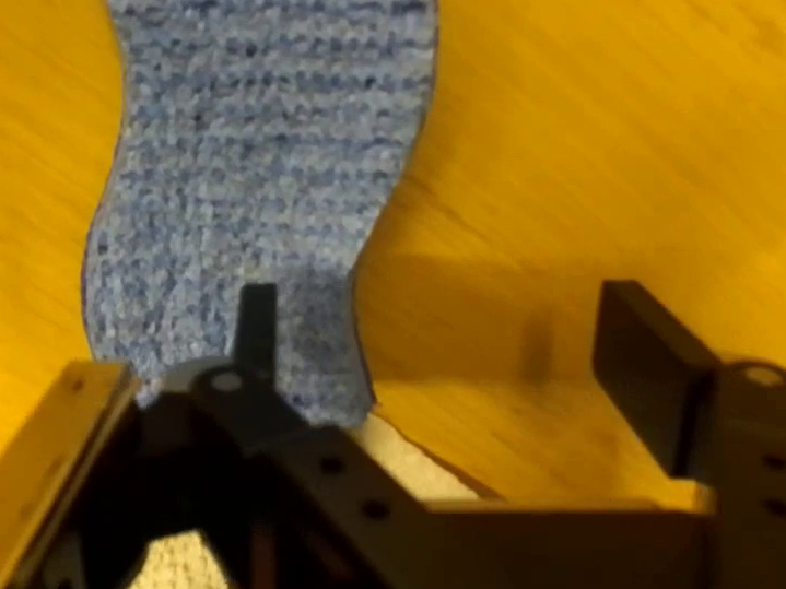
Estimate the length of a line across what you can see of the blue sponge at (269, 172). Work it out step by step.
True size ≈ 6.1 cm
Edges: (110, 172), (400, 172)
Apparent size = 400 − 110 = 290 px
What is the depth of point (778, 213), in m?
0.20
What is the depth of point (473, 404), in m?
0.22
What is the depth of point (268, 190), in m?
0.17
